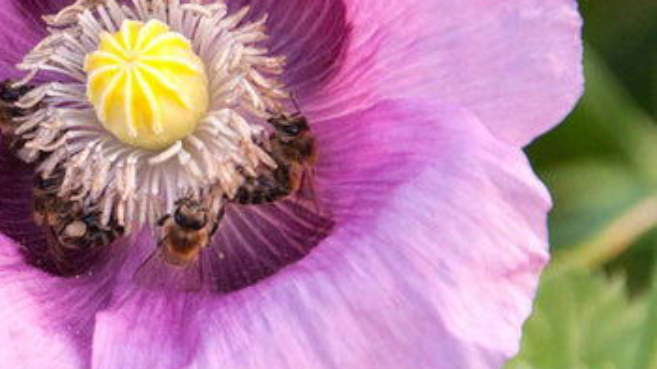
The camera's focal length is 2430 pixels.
Question: Estimate the distance from the camera to the yellow stigma disc located at (146, 85). [centimeters] Reply in plain English.
Answer: The distance between the camera and the yellow stigma disc located at (146, 85) comes out to 30.1 cm.

Question: How wide does the yellow stigma disc located at (146, 85) measure, in centimeters? Reply in plain English.
Answer: The real width of the yellow stigma disc located at (146, 85) is roughly 1.5 cm.

Question: Please tell me the depth of the stamen cluster as seen from the camera. [centimeters] Reply in plain English.
Answer: The depth of the stamen cluster is 31.2 cm.

Question: What's the 3D distance the yellow stigma disc located at (146, 85) to the stamen cluster located at (130, 165), in centimeters? Reply in plain English.
Answer: The distance separating the yellow stigma disc located at (146, 85) and the stamen cluster located at (130, 165) is roughly 1.5 cm.

